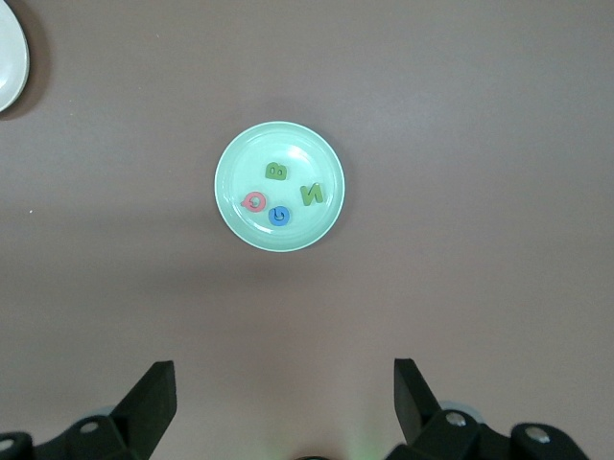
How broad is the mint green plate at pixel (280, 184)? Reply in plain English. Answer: Roughly 7.8 in.
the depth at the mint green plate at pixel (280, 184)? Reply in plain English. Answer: It's about 23.1 in away.
